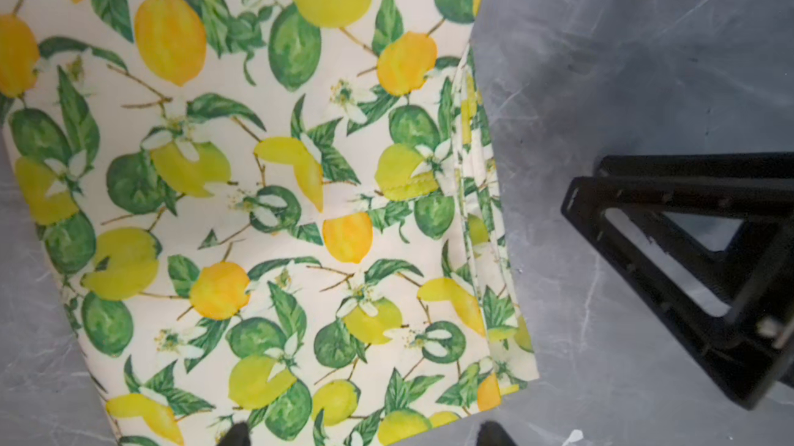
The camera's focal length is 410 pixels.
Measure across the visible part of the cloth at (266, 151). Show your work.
Real span ≈ 17.1 cm
Edge pixels: (33, 218), (476, 91)
Apparent span = √((476 − 33)² + (218 − 91)²) = 461 px
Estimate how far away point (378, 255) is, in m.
0.18
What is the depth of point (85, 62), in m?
0.13
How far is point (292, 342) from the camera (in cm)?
17.7
